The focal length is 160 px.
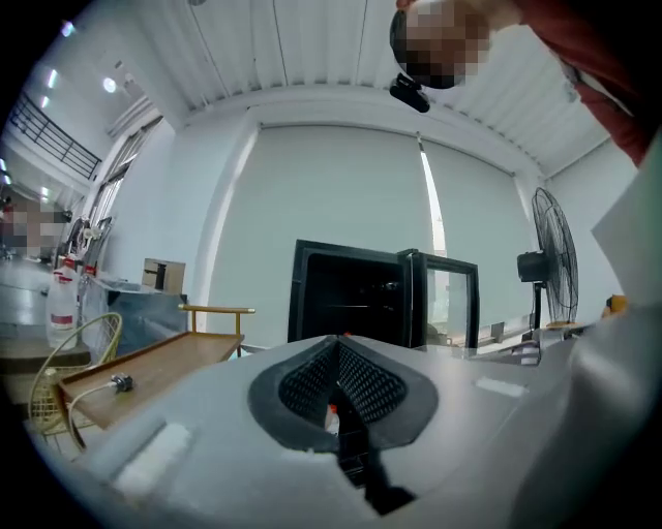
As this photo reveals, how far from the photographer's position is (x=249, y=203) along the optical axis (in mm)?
1131

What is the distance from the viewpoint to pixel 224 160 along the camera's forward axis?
3.256 ft

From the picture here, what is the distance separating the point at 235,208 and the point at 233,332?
3.192 ft

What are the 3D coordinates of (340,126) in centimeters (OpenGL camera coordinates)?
(7.8, 142.8, -133.5)

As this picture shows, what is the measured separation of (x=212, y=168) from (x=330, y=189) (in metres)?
1.007

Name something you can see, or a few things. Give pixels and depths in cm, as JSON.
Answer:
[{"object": "fridge", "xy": [351, 294], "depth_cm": 54.0}]

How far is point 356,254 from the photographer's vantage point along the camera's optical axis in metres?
0.442

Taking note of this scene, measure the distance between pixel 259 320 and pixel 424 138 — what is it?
7.873 ft

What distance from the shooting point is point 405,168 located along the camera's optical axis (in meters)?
1.246

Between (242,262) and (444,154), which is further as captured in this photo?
(444,154)

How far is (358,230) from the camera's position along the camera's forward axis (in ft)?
3.645

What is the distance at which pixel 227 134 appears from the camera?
3.474 ft

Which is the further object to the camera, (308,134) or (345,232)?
(308,134)

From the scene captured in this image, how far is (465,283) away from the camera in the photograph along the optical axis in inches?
21.36

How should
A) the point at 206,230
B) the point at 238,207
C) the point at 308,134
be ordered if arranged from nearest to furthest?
the point at 206,230 < the point at 238,207 < the point at 308,134

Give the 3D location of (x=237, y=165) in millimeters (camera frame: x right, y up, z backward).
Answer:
(-858, 862, -1135)

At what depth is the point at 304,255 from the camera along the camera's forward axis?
401mm

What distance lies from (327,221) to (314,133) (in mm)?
1022
